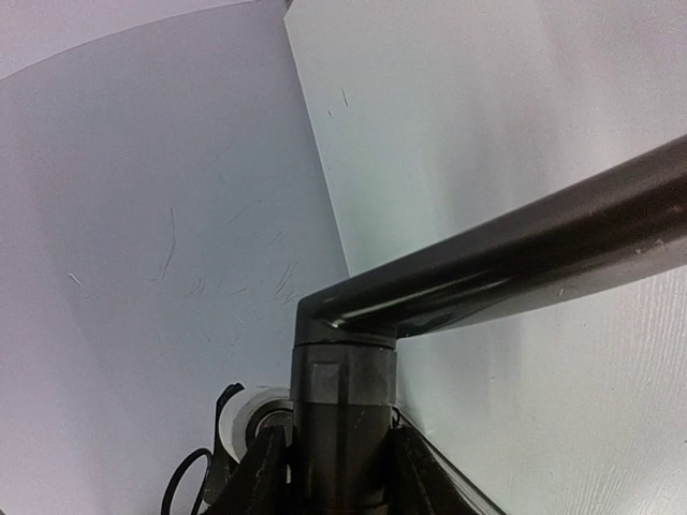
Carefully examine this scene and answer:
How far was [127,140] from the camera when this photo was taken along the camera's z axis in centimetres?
51.1

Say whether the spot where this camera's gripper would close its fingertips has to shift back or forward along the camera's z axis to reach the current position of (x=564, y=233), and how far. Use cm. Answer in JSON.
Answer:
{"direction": "back", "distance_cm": 4.5}

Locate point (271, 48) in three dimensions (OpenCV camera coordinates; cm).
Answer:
(-11.3, -36.4, 56.7)

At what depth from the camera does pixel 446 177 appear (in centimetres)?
30.7

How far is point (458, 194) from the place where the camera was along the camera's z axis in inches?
11.77

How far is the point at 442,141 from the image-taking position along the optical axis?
11.51 inches

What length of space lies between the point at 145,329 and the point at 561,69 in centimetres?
64.4

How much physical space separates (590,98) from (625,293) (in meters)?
0.112

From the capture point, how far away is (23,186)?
17.85 inches

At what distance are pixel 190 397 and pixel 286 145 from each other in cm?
47.8

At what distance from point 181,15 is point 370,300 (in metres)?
0.656

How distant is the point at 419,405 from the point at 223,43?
677mm

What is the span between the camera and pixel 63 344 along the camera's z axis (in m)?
0.511

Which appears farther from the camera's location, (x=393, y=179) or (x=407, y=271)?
(x=393, y=179)

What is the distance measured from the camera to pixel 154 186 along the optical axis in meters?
0.538

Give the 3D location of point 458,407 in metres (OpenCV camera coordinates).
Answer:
(0.152, 0.184, 0.415)

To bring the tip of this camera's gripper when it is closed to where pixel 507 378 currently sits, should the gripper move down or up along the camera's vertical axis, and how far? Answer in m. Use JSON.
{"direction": "down", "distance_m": 0.060}

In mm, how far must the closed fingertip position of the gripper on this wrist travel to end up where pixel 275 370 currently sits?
591

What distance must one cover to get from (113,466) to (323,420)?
757 millimetres

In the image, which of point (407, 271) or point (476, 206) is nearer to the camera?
point (407, 271)

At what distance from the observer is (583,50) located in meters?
0.144

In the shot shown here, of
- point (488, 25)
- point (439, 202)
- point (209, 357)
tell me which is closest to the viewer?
point (488, 25)

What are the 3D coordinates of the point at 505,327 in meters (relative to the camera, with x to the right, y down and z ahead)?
(0.145, 0.060, 0.292)

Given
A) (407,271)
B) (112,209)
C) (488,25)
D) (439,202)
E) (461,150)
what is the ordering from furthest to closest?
(112,209)
(439,202)
(461,150)
(488,25)
(407,271)

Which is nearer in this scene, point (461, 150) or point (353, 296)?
point (353, 296)

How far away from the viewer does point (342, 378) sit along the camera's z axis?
8.2cm

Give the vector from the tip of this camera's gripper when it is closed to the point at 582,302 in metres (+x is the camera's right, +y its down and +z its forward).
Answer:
(0.158, -0.023, 0.109)
